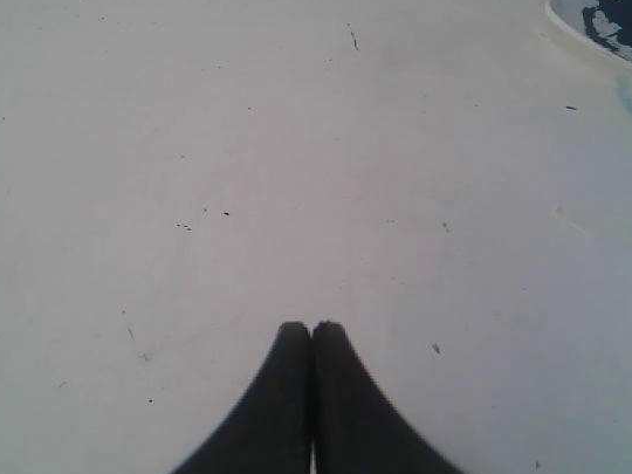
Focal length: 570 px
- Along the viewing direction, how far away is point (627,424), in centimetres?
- 24.1 cm, roughly.
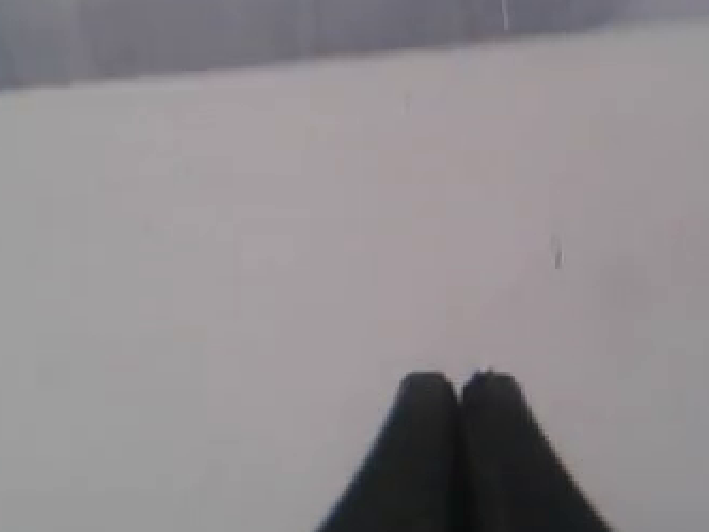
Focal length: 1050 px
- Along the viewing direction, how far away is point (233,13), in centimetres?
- 77.6 cm, roughly.
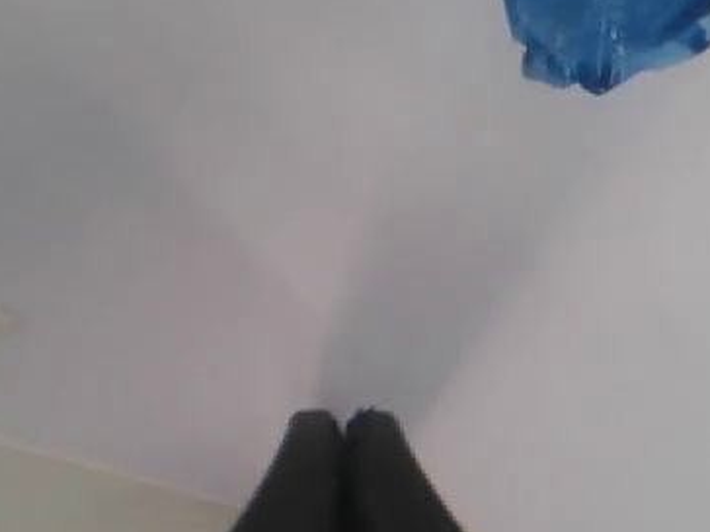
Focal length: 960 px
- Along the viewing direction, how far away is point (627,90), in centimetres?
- 16.0 cm, roughly.
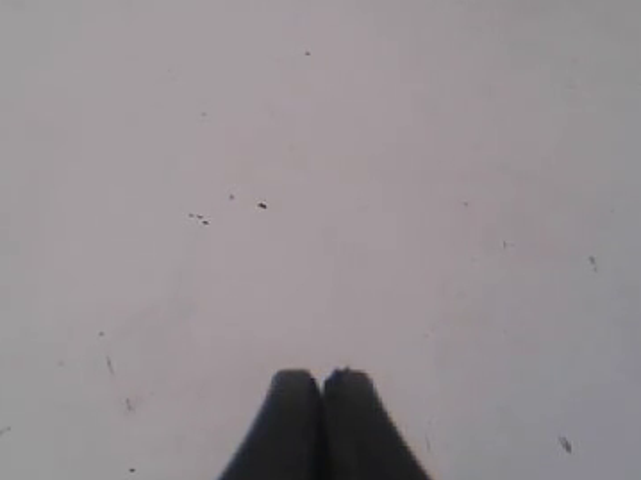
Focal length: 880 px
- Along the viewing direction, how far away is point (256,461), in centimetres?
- 9.2 cm, roughly.
